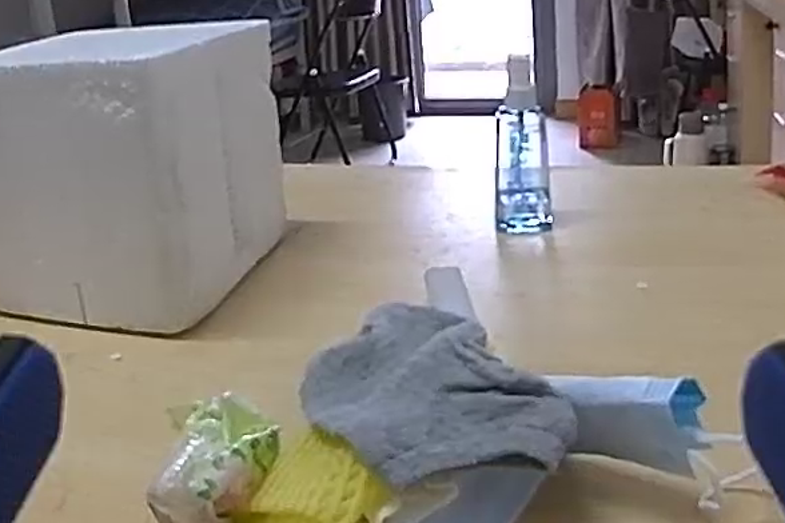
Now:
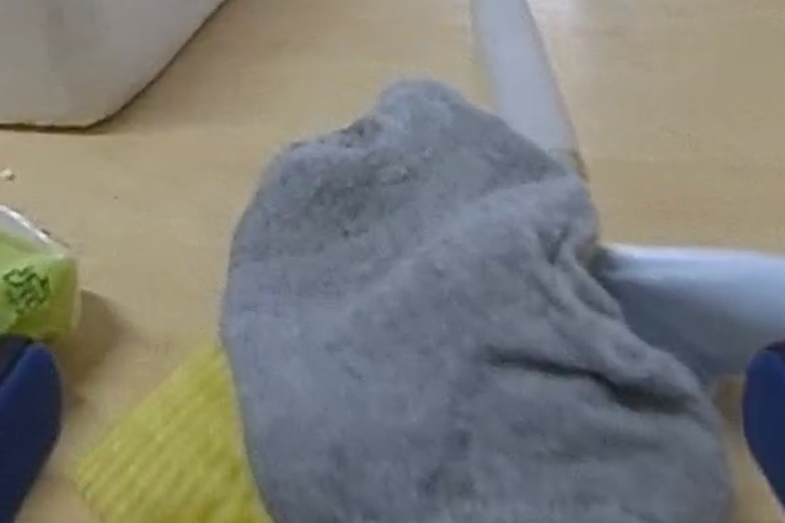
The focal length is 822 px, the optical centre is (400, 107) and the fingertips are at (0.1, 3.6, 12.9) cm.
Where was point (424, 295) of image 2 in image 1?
[411, 372]
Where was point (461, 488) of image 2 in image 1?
[444, 436]
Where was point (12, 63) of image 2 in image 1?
[127, 285]
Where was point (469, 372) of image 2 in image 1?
[437, 396]
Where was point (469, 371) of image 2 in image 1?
[437, 396]
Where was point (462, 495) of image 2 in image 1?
[445, 438]
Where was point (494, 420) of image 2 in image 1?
[453, 411]
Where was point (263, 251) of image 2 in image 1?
[319, 393]
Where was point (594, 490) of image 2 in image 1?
[506, 425]
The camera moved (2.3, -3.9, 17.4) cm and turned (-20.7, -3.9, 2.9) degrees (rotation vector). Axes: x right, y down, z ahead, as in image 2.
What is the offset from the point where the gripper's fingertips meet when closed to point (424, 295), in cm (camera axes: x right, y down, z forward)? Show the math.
In image 1: (411, 372)
Lens distortion: too large to triangulate
Depth ≈ 13.4 cm
Right of the camera = (x - centre x) × depth / focal length = (424 - 400) × 13.4 / 822 = 0.4 cm
Down from the camera = (y - centre y) × depth / focal length = (295 - 107) × 13.4 / 822 = 3.1 cm
Offset = (right, down, depth) - fingertips = (0.4, 3.1, 13.4) - (0.1, 3.6, 12.9) = (0.3, -0.5, 0.5) cm
If I closed now, would that point be between the fingertips? maybe
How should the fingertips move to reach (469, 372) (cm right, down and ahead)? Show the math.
In image 1: (437, 396)
Lens distortion: too large to triangulate
Depth ≈ 12.1 cm
Right of the camera ≈ 1.1 cm
Down from the camera ≈ 4.1 cm
Offset = (right, down, depth) - fingertips = (1.1, 4.1, 12.1) - (0.1, 3.6, 12.9) = (1.0, 0.5, -0.8) cm
If I closed now, would that point be between the fingertips? yes
